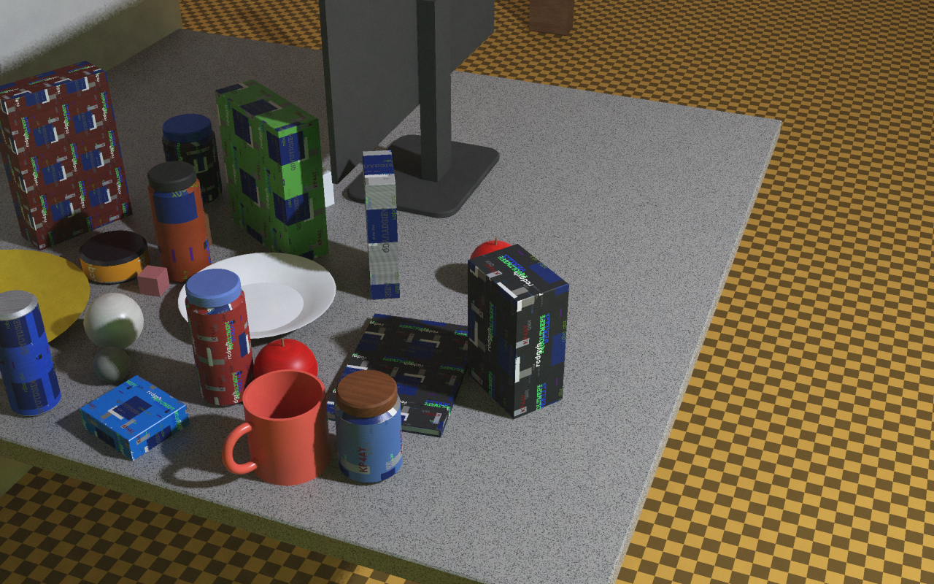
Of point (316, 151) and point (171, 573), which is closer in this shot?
point (316, 151)

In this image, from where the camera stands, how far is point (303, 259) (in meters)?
1.444

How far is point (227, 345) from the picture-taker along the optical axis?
3.890 ft

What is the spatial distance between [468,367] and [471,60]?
2.534 meters

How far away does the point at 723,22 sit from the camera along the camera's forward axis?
3.962m

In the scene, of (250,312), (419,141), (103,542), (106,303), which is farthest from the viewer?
(103,542)

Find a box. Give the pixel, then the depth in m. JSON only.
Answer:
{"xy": [381, 224], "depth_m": 1.350}

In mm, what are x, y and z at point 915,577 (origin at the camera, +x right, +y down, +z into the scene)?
(727, 463, 1832)

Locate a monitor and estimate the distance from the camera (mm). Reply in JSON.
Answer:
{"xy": [390, 81], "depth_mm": 1482}

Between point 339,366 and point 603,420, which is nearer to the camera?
point 603,420

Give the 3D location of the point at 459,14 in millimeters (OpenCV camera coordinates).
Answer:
(-11, -410, 1668)

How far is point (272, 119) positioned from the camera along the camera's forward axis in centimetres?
139.1

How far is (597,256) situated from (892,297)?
1.282m

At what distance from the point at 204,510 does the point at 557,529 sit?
1.150 feet

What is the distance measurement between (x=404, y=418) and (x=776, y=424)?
1.161 meters

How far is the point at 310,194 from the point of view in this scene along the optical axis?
143.7 centimetres

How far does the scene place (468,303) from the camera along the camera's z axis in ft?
4.024

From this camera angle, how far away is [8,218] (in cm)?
157.8

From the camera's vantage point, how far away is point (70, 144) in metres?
1.475
